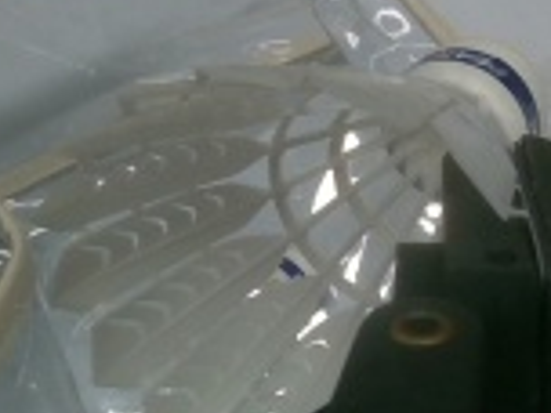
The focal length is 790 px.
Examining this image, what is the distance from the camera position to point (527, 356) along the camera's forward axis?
3.14 inches

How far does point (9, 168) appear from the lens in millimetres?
381

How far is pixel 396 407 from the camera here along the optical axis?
6.3cm

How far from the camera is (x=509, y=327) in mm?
80

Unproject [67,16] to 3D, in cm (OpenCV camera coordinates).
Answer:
(-10.0, -9.4, 40.6)

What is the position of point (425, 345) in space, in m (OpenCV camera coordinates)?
(0.014, 0.013, 0.070)

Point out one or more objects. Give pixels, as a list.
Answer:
- blue-banded cork [491, 88]

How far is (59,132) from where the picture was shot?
0.387 meters

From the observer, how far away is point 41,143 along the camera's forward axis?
38.5cm

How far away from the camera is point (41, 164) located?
0.381 meters

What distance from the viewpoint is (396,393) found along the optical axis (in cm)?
6.5

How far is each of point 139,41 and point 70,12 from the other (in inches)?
1.45
